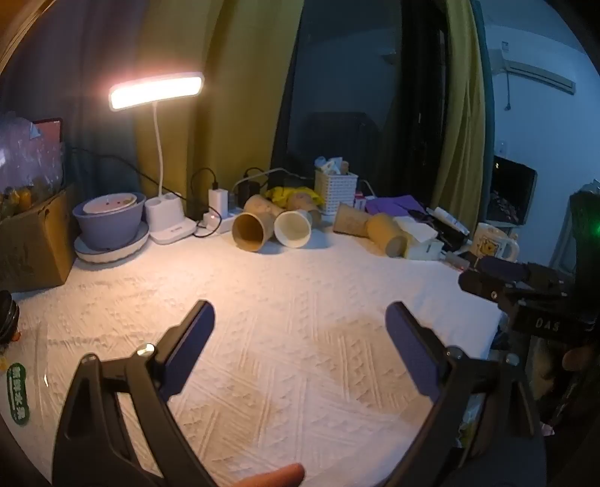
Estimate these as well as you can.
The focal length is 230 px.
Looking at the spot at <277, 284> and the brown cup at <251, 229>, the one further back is the brown cup at <251, 229>.
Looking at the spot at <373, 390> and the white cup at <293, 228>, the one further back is the white cup at <293, 228>.
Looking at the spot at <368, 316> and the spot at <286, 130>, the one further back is the spot at <286, 130>.
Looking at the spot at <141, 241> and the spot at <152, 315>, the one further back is the spot at <141, 241>.
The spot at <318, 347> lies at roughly 23.4 centimetres from the camera.
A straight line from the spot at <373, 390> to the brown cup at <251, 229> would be 35.4 centimetres long.
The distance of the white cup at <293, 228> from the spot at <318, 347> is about 25.0 centimetres.
